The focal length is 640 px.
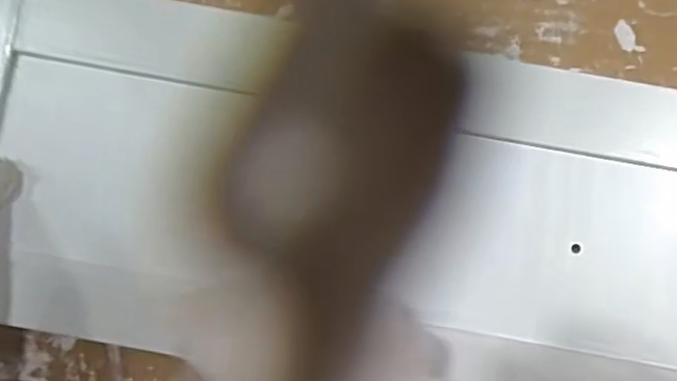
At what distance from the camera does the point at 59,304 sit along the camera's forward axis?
14.01 inches

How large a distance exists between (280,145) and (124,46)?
0.10 meters

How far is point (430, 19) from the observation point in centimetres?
34.0

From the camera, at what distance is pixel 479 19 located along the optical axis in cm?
33.9

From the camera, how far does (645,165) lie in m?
0.31

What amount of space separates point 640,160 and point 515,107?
0.07 m

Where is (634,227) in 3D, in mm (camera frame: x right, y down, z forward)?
(155, 19, 314)

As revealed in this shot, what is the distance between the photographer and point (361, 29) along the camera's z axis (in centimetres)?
34.9

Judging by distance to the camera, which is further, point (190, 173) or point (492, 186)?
point (190, 173)

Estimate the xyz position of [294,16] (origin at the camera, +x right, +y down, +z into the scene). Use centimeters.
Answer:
(-2.0, -9.4, 36.1)

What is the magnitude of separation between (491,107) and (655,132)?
0.09 meters

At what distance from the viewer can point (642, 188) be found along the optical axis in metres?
0.31

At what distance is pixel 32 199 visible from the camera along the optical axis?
1.191ft

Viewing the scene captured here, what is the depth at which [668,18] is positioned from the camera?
0.33 metres

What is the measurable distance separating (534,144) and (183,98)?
18.7cm

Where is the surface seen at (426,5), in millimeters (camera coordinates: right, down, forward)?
(49, -98, 343)

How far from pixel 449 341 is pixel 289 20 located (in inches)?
7.52

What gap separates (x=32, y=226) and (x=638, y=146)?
31.6cm

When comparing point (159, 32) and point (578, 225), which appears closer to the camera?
point (578, 225)

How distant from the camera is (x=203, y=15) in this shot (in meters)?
0.36
